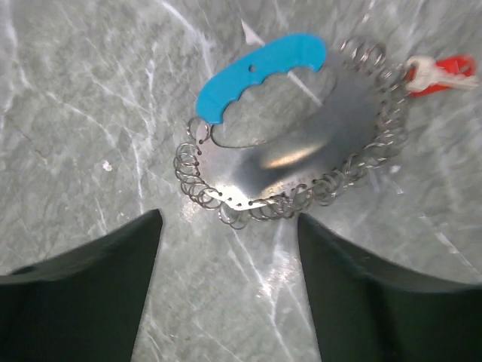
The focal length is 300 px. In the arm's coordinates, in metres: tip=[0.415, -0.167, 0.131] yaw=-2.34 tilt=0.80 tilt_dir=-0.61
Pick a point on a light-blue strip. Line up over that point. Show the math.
Light-blue strip: at (260, 75)
Spot straight below the gripper: (255, 190)
Offset right in the image ≈ 0.004 m
Offset up in the image ≈ 0.097 m
Image right, in the arm's axes = (cos(yaw), sin(yaw)) = (cos(-2.34), sin(-2.34)) = (-0.696, -0.718)
Image up, in the arm's axes = (-sin(yaw), cos(yaw)) = (0.718, -0.696)
Move = offset right × image right + offset up × image up = 0.004 × (-0.696, -0.718) + 0.097 × (0.718, -0.696) = (0.067, -0.070) m
New position = tip + move = (0.415, -0.167) + (0.067, -0.070) = (0.482, -0.237) m
Distance to move = √(0.067² + (-0.070)²) = 0.097 m
Already lined up (within 0.02 m)? 0.097 ≥ 0.02, so no
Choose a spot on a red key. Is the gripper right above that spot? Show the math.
Red key: at (452, 66)
Spot straight below the gripper: (255, 190)
Offset right in the image ≈ 0.151 m
Offset up in the image ≈ 0.100 m
Image right, in the arm's axes = (cos(yaw), sin(yaw)) = (cos(-2.34), sin(-2.34)) = (-0.696, -0.718)
Image up, in the arm's axes = (-sin(yaw), cos(yaw)) = (0.718, -0.696)
Move = offset right × image right + offset up × image up = 0.151 × (-0.696, -0.718) + 0.100 × (0.718, -0.696) = (-0.033, -0.178) m
New position = tip + move = (0.415, -0.167) + (-0.033, -0.178) = (0.382, -0.345) m
Distance to move = √((-0.033)² + (-0.178)²) = 0.181 m
Lined up (within 0.02 m)? 0.181 ≥ 0.02, so no
